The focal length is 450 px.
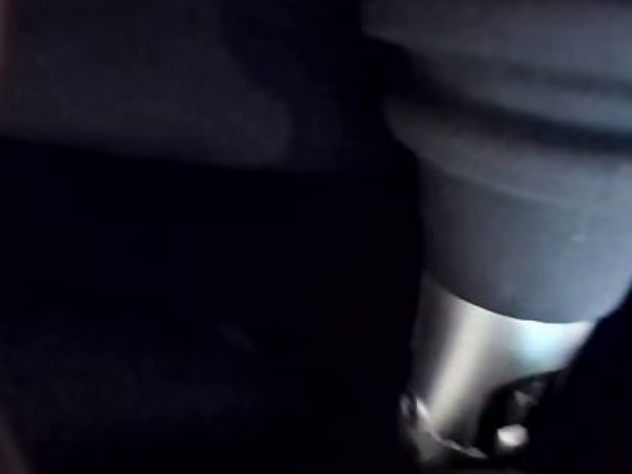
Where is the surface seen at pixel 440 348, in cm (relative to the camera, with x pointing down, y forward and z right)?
(1.8, 7.2, 2.0)

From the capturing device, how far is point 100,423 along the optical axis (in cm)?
9.2

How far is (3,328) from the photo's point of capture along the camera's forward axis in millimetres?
91

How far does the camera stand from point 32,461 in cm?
9.3

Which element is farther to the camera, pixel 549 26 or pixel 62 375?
pixel 62 375

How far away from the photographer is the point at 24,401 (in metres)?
0.092

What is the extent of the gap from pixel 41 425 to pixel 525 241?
0.091 meters

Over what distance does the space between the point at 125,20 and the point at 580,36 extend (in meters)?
0.072

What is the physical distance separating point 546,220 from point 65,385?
0.289 feet

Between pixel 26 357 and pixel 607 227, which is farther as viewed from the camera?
pixel 26 357

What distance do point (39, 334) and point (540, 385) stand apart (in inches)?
3.49

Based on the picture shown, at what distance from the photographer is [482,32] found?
4.6 centimetres

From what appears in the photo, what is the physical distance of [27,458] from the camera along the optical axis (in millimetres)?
93

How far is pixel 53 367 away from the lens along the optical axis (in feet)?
0.301

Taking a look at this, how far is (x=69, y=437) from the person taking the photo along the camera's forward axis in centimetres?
9.3

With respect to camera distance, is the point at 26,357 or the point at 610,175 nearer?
the point at 610,175

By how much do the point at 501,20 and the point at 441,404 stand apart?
0.060m

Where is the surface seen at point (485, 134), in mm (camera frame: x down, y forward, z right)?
(-12, 51, 20)

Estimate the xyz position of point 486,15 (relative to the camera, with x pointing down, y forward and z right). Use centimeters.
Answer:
(-2.3, 4.5, 1.8)

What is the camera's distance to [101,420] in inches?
3.64

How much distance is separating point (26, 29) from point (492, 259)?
0.275ft
